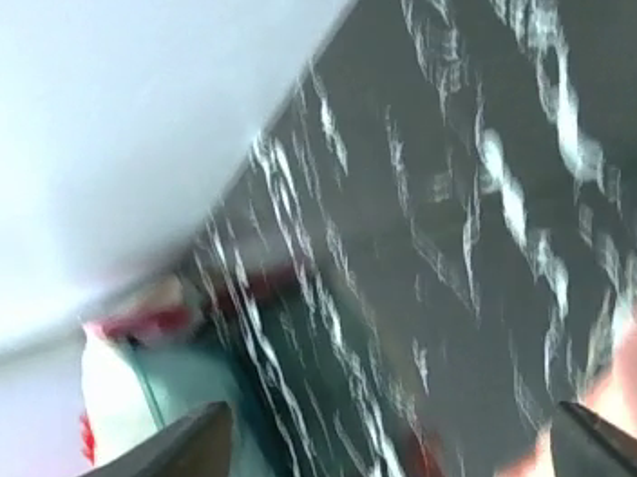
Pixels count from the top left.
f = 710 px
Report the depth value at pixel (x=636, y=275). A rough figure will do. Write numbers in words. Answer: Six inches.
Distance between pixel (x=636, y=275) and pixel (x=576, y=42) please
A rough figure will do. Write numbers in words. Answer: Two inches.
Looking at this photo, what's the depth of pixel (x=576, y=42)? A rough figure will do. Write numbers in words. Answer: Six inches.
